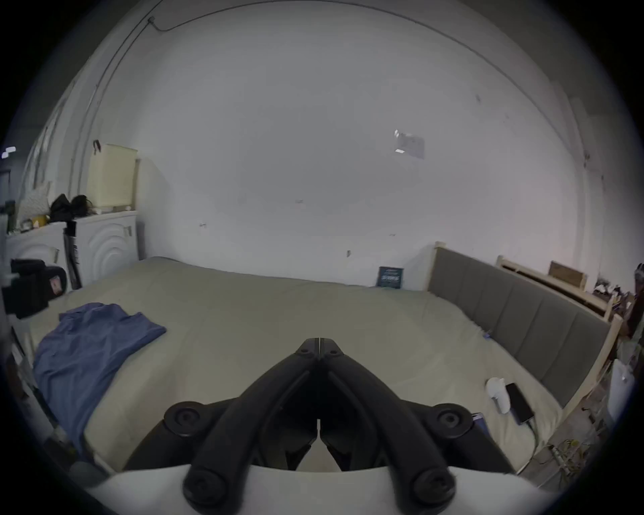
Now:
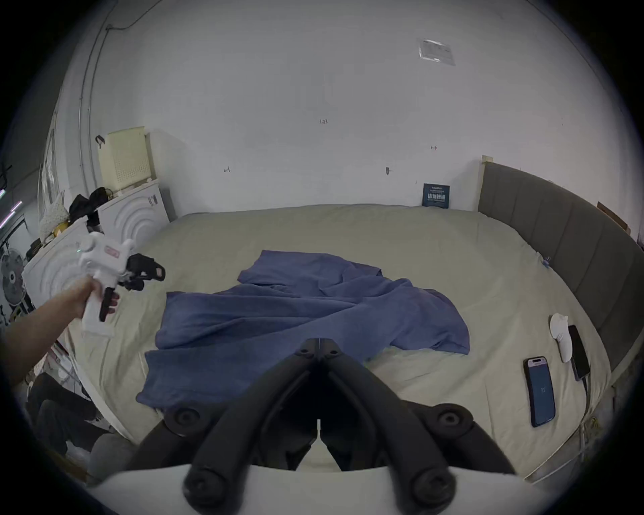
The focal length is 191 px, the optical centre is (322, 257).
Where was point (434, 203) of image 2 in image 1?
[388, 283]
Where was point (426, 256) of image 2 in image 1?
[374, 338]
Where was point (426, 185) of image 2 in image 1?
[381, 268]
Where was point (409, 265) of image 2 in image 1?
[358, 346]
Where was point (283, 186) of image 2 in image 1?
[252, 253]
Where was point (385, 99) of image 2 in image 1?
[356, 187]
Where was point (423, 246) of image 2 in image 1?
[372, 328]
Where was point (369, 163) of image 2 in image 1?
[332, 245]
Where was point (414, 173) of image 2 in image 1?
[371, 255]
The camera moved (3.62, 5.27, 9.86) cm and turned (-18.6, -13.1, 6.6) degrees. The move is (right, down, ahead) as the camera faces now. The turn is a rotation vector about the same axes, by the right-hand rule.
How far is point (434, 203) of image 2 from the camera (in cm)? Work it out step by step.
Same point in image 1: (388, 283)
Lens distortion: too large to triangulate
Depth ≈ 98.8 cm
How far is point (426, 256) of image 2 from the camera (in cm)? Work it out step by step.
Same point in image 1: (374, 338)
Lens distortion: too large to triangulate
Depth ≈ 51.3 cm
